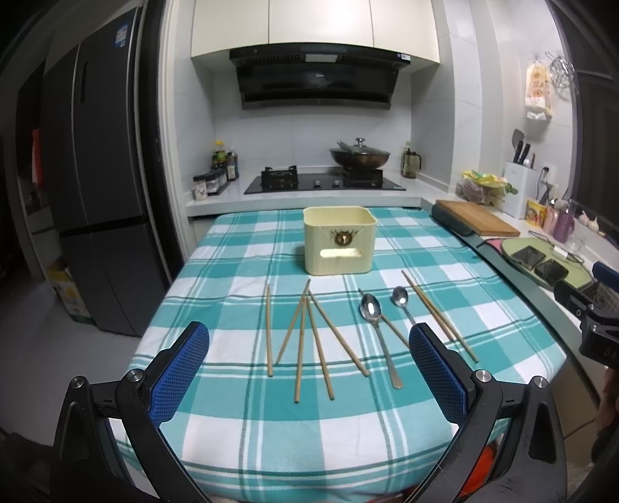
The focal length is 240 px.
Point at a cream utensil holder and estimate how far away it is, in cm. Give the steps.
Position in the image: (340, 235)
Endpoints: (305, 241), (375, 239)
Apparent span = √((375 - 305)² + (241 - 239)²) = 70 px
Physical span ≈ 15.5 cm
Distance = focal length × physical span / apparent span = 240 × 15.5 / 70 = 53.1 cm
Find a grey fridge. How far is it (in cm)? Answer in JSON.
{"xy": [108, 260], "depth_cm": 93.5}
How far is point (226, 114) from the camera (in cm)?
122.4
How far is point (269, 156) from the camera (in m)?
1.383
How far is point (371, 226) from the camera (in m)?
0.499
